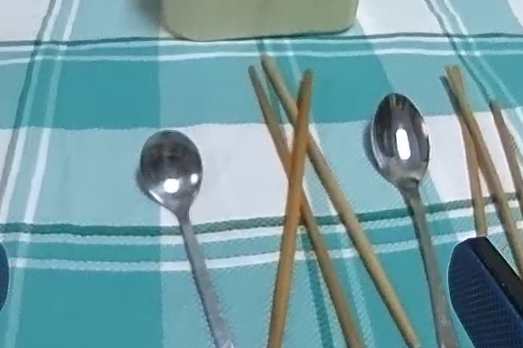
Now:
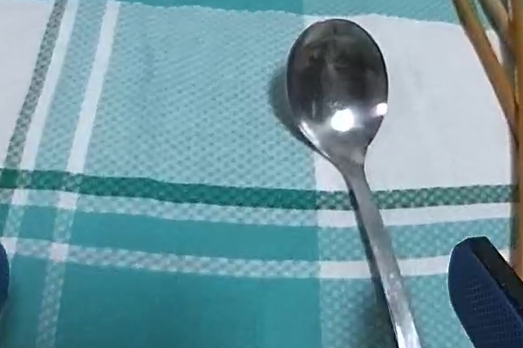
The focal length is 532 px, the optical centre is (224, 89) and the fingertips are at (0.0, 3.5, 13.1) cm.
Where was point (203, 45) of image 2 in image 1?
[99, 151]
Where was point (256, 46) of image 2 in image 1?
[129, 150]
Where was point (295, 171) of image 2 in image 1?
[149, 216]
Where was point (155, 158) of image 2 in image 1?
[71, 213]
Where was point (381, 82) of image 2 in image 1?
[196, 164]
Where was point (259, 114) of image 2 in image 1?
[130, 187]
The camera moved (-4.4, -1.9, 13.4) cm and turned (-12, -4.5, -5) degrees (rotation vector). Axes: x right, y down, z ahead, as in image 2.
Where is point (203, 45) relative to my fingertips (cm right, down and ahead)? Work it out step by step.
Same point in image 1: (99, 151)
Lens distortion: too large to triangulate
Depth ≈ 19.1 cm
Right of the camera = (x - centre x) × depth / focal length = (203 - 224) × 19.1 / 532 = -0.8 cm
Down from the camera = (y - centre y) × depth / focal length = (45 - 89) × 19.1 / 532 = -1.6 cm
Offset = (right, down, depth) - fingertips = (-0.8, -1.6, 19.1) - (0.0, 3.5, 13.1) = (-0.8, -5.1, 6.0) cm
Between the fingers? no
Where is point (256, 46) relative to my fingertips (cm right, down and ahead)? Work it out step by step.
Same point in image 1: (129, 150)
Lens distortion: small
With the camera's turn undone = (129, 150) rotated by (12, 4.5, 5) degrees = (172, 32)
Disparity in x = 172 - 256 = -84 px
Pixels from centre = 172 - 224 = -52 px
Depth = (focal length × move right - pixels from centre × move ahead) / disparity = (532 × (-4.4) - (-52) × 13.4) / (-84) = (-2340.8 - (-696.8)) / (-84) = -1644 / (-84) = 19.6 cm
Right of the camera = (x - centre x) × depth / focal length = (256 - 224) × 19.6 / 532 = 1.2 cm
Down from the camera = (y - centre y) × depth / focal length = (46 - 89) × 19.6 / 532 = -1.6 cm
Offset = (right, down, depth) - fingertips = (1.2, -1.6, 19.6) - (0.0, 3.5, 13.1) = (1.2, -5.1, 6.5) cm
Between the fingers? no
